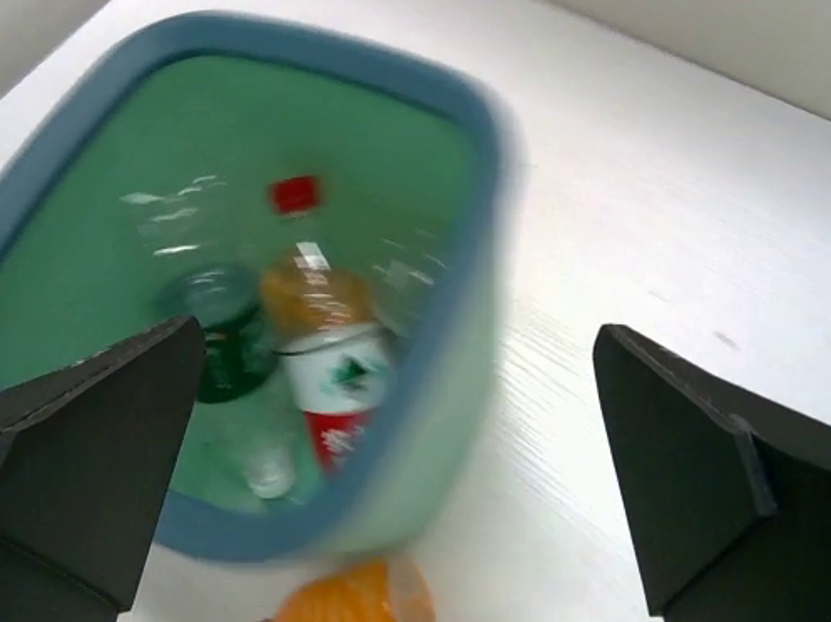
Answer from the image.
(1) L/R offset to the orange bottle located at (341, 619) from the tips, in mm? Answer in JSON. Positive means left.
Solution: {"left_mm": 40}
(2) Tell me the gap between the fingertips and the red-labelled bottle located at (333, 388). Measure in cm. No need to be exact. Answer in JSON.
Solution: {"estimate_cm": 25}
